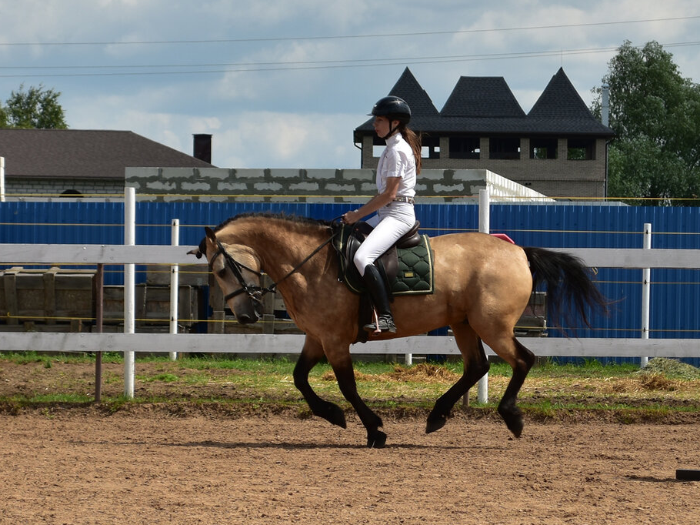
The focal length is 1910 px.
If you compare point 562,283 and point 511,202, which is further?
point 511,202

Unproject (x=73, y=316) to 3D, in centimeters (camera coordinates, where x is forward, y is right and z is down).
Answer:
(3117, -449, 88)

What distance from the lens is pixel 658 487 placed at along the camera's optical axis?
37.1 feet

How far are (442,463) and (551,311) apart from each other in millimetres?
3380

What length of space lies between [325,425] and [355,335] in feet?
7.77

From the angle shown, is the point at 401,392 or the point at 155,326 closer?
the point at 401,392

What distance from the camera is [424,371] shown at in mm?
25497

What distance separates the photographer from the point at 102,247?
18831 millimetres

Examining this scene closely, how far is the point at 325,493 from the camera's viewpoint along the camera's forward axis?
10.8m

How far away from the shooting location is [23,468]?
1231cm

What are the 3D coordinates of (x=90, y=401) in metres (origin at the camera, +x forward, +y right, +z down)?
(18.92, -2.56, 1.37)

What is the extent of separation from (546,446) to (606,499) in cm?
424

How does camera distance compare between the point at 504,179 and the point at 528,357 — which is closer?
the point at 528,357

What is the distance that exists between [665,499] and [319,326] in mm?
4798

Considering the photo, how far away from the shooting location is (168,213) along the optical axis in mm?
33485

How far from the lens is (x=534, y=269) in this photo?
52.2 feet

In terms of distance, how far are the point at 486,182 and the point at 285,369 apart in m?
14.6

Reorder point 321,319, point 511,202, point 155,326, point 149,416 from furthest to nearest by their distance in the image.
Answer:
point 511,202
point 155,326
point 149,416
point 321,319

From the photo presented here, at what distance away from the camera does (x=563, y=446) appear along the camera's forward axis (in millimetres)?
14725

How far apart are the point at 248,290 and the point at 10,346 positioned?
16.4 ft

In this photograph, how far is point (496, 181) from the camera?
42237 mm

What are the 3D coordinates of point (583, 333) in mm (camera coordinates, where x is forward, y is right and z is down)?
(28633, 3503, 1067)

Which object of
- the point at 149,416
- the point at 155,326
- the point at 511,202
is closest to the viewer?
the point at 149,416
